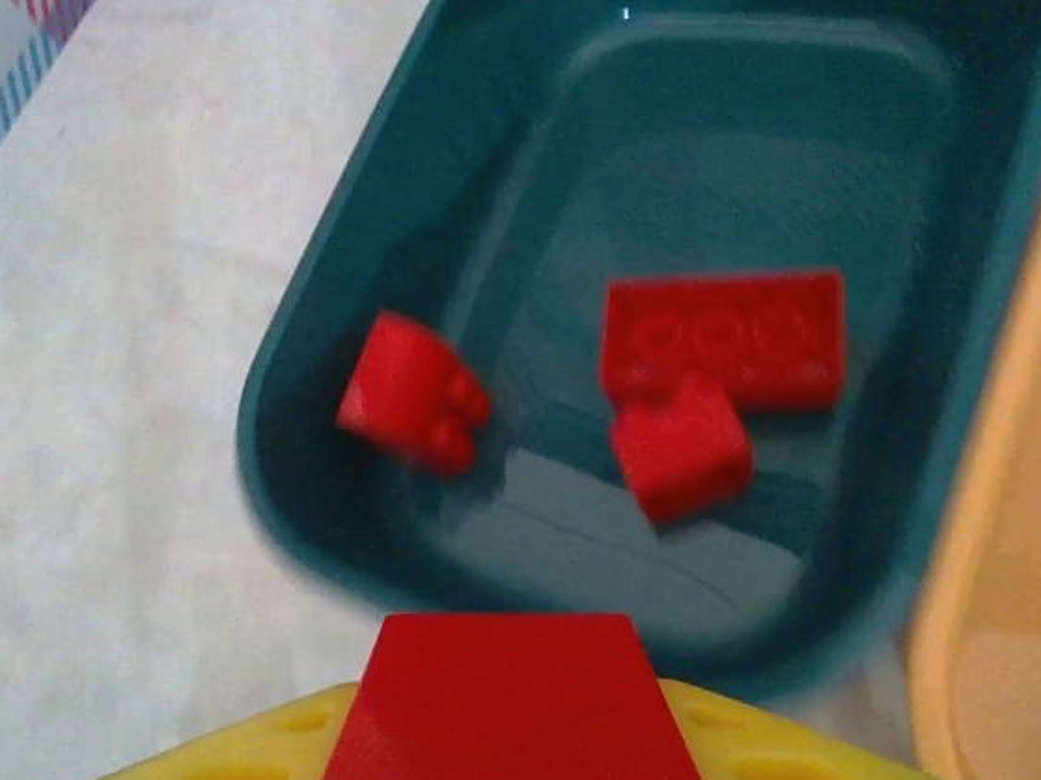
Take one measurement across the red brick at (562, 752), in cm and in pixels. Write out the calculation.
Actual span: about 3.0 cm
Edges: (333, 752), (689, 752)
Span in the image = 689 - 333 = 356 px
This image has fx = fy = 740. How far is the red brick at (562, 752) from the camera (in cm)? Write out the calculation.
Depth = focal length * actual span / span in the image = 740 * 3.0 / 356 = 6.2 cm
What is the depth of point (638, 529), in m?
0.214
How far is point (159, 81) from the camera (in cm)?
36.5
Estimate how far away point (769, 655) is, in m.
0.186
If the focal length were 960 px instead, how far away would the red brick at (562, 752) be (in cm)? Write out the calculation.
Depth = focal length * actual span / span in the image = 960 * 3.0 / 356 = 8.1 cm
